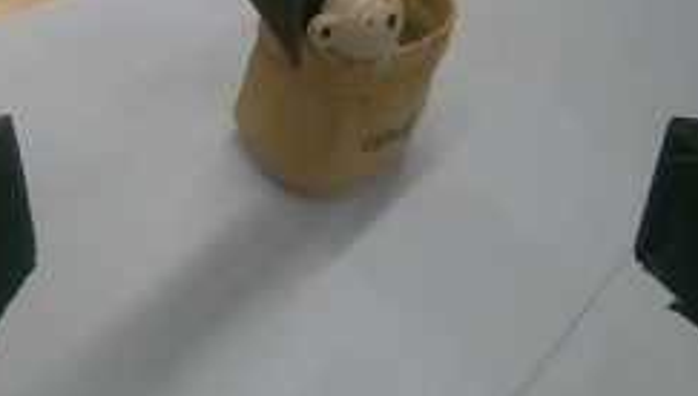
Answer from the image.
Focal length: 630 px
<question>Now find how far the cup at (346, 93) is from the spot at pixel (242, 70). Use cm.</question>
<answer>10.8 cm</answer>
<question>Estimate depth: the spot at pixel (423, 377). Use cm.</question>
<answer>23.5 cm</answer>
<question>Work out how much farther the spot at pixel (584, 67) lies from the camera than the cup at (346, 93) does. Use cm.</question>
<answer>15.1 cm</answer>
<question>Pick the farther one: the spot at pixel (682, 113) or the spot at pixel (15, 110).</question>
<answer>The spot at pixel (682, 113)</answer>
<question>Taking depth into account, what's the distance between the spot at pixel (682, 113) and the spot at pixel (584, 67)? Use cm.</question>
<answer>5.9 cm</answer>
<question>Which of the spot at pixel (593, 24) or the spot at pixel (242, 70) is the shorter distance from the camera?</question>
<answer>The spot at pixel (242, 70)</answer>
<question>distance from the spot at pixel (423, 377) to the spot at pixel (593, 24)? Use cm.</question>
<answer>28.3 cm</answer>
